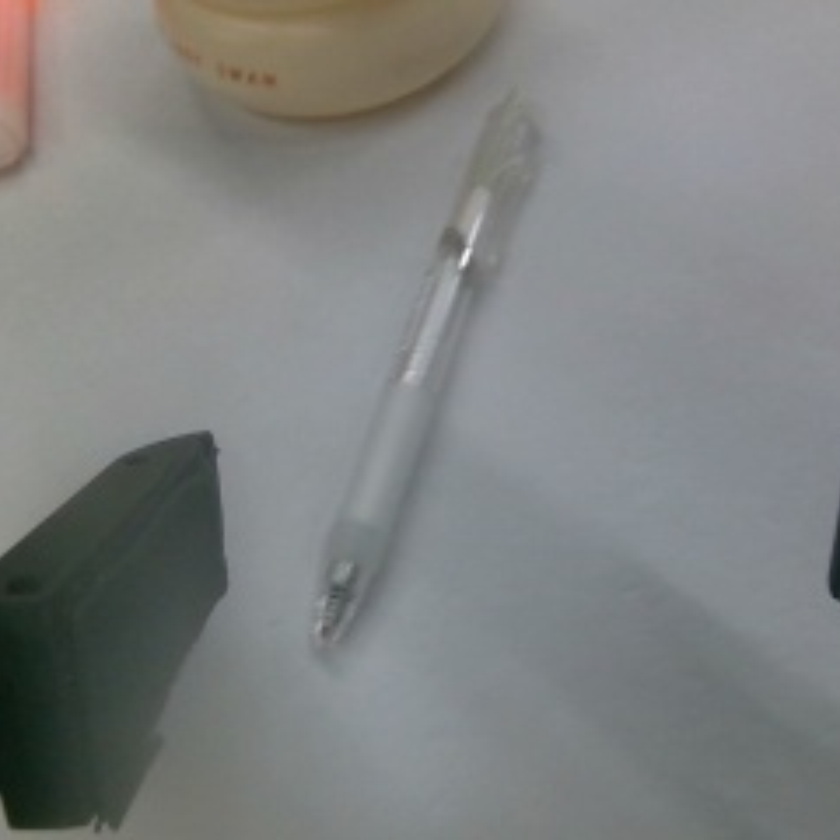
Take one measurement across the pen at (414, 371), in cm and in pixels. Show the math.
Real size ≈ 1.3 cm
Endpoints: (395, 364), (447, 384)
Apparent size = √((447 - 395)² + (384 - 364)²) = 56 px
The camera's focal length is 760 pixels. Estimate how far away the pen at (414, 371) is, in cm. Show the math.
Distance from the camera = focal length × real size / apparent size = 760 × 1.3 / 56 = 17.6 cm
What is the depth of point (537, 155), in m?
0.20
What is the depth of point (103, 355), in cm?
18.2
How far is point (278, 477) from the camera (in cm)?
16.1
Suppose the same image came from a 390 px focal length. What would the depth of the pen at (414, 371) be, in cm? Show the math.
Distance from the camera = focal length × real size / apparent size = 390 × 1.3 / 56 = 9.1 cm
